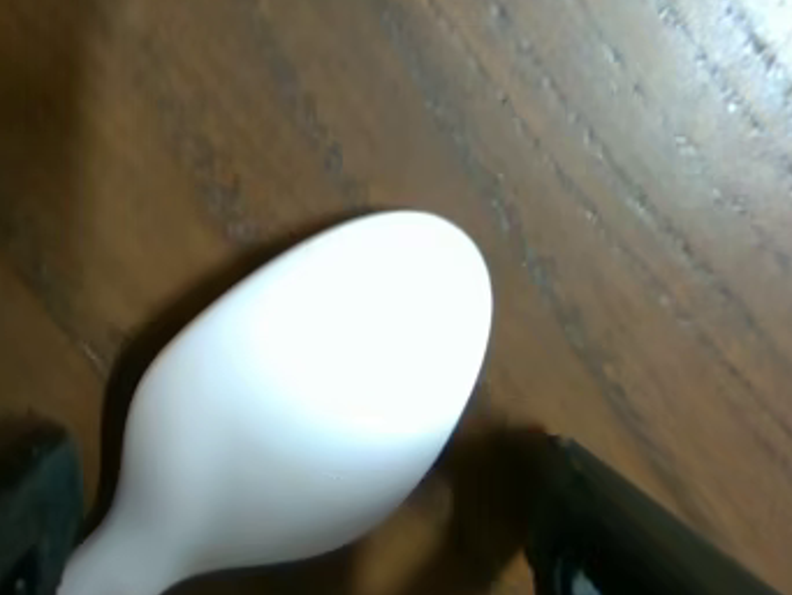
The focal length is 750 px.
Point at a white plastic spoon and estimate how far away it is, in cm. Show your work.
Position in the image: (302, 394)
Opposite edges: (177, 336), (342, 542)
Apparent size = √((342 − 177)² + (542 − 336)²) = 264 px
Actual size ≈ 3.4 cm
Distance = focal length × actual size / apparent size = 750 × 3.4 / 264 = 9.7 cm
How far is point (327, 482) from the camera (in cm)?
9.1
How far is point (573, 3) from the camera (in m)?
0.083
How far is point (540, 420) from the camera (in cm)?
9.5
